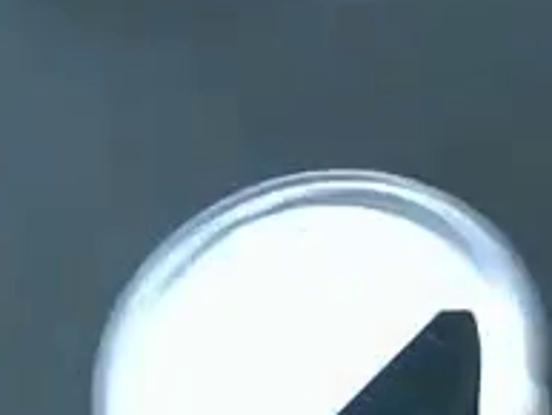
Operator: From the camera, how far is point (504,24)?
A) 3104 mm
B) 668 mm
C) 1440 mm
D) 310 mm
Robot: D)
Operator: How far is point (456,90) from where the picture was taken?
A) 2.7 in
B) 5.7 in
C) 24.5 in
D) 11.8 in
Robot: D)
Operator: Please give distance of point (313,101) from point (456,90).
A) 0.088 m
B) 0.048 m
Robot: B)
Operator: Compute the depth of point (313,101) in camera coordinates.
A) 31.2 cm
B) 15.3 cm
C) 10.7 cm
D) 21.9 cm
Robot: A)
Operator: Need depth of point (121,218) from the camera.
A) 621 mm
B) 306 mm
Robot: B)
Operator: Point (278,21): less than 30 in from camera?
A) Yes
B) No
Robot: A)
